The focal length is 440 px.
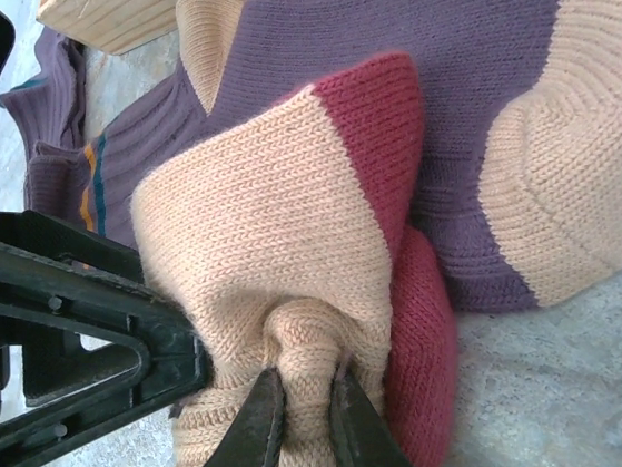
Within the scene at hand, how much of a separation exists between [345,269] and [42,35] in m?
0.408

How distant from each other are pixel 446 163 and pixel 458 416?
5.7cm

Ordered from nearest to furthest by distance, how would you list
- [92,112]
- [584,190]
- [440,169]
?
[584,190]
[440,169]
[92,112]

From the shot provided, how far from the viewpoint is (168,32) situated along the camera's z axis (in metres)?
0.237

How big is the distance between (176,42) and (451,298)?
202 mm

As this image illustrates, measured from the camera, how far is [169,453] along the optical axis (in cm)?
16.7

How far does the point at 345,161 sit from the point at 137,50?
236 millimetres

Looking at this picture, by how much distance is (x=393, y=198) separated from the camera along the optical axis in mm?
86

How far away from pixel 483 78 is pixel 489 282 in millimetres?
45

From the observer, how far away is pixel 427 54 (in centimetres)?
10.9

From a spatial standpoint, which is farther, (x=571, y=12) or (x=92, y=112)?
(x=92, y=112)

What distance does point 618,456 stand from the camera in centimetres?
7.9

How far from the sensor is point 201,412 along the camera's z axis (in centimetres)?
9.6

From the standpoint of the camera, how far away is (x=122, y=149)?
215 mm

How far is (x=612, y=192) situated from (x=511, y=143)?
0.020 meters

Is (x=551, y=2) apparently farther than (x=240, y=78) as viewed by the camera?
No

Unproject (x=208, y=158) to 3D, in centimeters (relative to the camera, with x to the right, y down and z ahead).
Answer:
(-2.0, -1.4, 8.3)

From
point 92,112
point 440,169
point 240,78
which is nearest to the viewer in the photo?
point 440,169

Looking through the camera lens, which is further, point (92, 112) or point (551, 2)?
point (92, 112)

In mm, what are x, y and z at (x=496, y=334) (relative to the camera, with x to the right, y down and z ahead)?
(41, 22, 96)

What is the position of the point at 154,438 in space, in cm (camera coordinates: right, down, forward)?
(-6.4, 8.4, 17.6)

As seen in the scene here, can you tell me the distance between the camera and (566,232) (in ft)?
0.263

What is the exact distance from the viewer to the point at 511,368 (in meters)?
0.093
